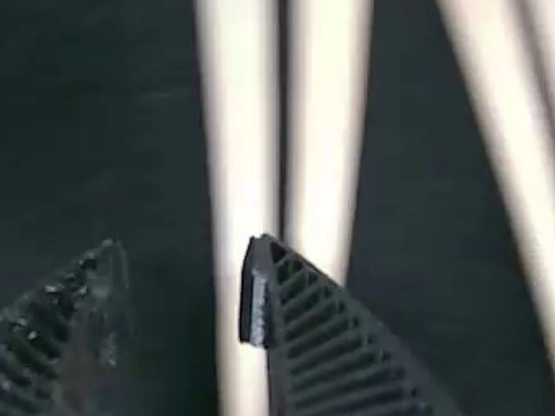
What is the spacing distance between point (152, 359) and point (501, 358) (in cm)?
6.9

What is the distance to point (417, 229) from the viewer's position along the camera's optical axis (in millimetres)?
149

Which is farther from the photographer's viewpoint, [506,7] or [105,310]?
[506,7]

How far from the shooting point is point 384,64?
143mm

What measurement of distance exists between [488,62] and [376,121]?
0.024 m

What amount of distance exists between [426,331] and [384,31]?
5.9cm

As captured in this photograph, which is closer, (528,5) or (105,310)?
(105,310)

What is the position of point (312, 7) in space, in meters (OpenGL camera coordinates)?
(0.007, 0.037, -0.138)

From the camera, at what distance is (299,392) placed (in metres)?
0.098

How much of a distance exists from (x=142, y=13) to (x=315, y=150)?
1.63 inches

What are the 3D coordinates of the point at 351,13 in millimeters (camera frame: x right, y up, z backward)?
(14, 36, -140)

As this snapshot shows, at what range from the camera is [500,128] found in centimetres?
14.9

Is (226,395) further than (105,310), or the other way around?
(226,395)

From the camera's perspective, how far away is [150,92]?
135 mm

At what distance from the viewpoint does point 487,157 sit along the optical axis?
14.9cm

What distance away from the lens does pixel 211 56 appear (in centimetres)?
13.6

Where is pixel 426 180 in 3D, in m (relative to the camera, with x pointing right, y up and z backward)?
(0.028, 0.005, -0.148)

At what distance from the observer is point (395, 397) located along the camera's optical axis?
9.8 centimetres

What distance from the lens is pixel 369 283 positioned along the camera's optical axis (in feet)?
0.487

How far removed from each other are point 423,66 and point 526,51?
0.020m

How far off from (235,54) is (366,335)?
0.058 metres
